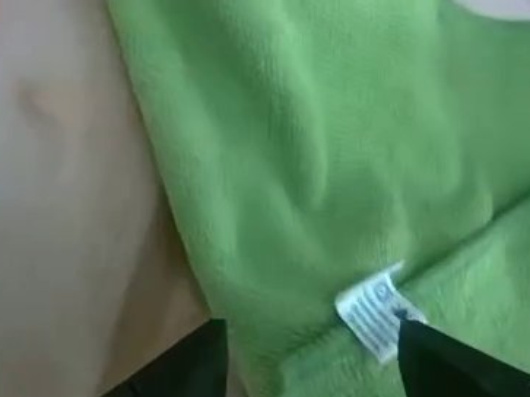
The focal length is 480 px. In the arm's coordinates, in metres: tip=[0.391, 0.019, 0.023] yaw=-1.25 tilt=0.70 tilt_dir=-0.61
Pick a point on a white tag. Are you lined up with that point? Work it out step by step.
White tag: at (374, 311)
Spot straight below the gripper: (302, 337)
Gap right in the image: about 0.020 m
Gap up in the image: about 0.005 m
Image right, in the arm's axes = (cos(yaw), sin(yaw)) = (cos(-1.25), sin(-1.25)) = (0.315, -0.949)
Image up, in the arm's axes = (-sin(yaw), cos(yaw)) = (0.949, 0.315)
Move = gap right * image right + gap up * image up = 0.020 * (0.315, -0.949) + 0.005 * (0.949, 0.315) = (0.011, -0.017) m
Target = tip + move = (0.391, 0.019) + (0.011, -0.017) = (0.402, 0.002) m
Length of the move = sqrt(0.011^2 + (-0.017)^2) = 0.02025 m
Lined up (within 0.02 m)? 0.02025 >= 0.02, so no
